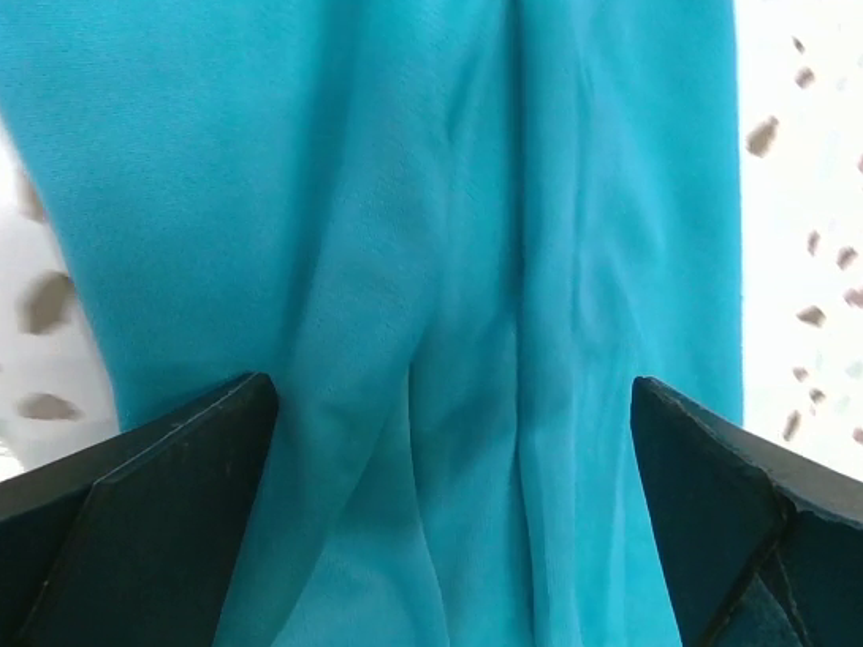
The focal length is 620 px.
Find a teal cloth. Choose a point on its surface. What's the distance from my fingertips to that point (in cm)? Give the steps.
Where the fingertips would meet: at (449, 390), depth ~ 14.8 cm
Teal cloth: at (390, 157), depth ~ 14.9 cm
Ahead = object depth - fingertip depth = 14.9 - 14.8 = 0.1 cm
Right of the fingertips ~ -1.4 cm
Down from the fingertips ~ -5.6 cm
Total distance = sqrt(ahead**2 + right**2 + down**2) = sqrt(0.1**2 + (-1.4)**2 + (-5.6)**2) = 5.8 cm
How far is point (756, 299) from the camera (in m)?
0.24
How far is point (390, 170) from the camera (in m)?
0.15
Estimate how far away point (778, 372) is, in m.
0.25
